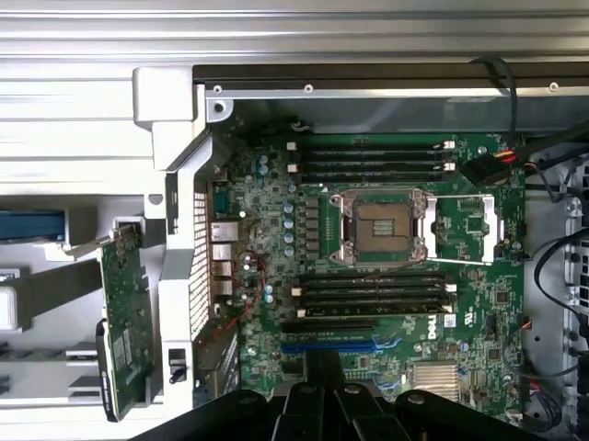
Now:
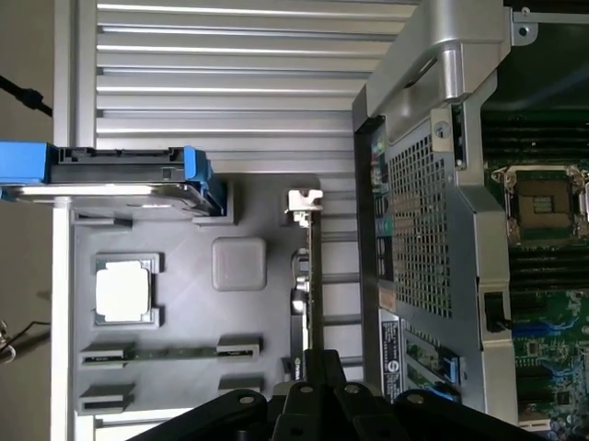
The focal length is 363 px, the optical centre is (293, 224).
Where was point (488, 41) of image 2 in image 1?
[179, 120]
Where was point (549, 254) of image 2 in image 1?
[386, 276]
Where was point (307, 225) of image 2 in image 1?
[100, 259]
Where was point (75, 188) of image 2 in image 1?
out of view
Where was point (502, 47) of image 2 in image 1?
[196, 124]
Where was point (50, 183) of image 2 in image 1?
out of view
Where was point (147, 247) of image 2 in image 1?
[16, 261]
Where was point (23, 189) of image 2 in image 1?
out of view
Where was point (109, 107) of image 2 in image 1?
out of view
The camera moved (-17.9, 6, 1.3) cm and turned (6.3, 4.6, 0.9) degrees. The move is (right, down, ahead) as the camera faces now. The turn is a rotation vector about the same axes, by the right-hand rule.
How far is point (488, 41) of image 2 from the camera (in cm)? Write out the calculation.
In image 1: (179, 120)
Lens distortion: small
Without the rotation = (179, 120) rotated by (-6.3, -4.6, -0.9) degrees = (148, 162)
Shift in x = 148 - 488 = -340 px
Pixels from centre = 148 - 293 = -145 px
Depth = (focal length * move right - pixels from centre * move ahead) / shift = (363 * (-17.9) - (-145) * 1.3) / (-340) = (-6497.7 - (-188.5)) / (-340) = -6309.2 / (-340) = 18.6 cm
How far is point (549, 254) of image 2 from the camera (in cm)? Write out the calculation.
In image 1: (386, 276)
Lens distortion: small
Without the rotation = (386, 276) rotated by (-6.3, -4.6, -0.9) degrees = (358, 315)
Shift in x = 358 - 549 = -191 px
Pixels from centre = 358 - 293 = 65 px
Depth = (focal length * move right - pixels from centre * move ahead) / shift = (363 * (-17.9) - 65 * 1.3) / (-191) = (-6497.7 - 84.5) / (-191) = -6582.2 / (-191) = 34.5 cm
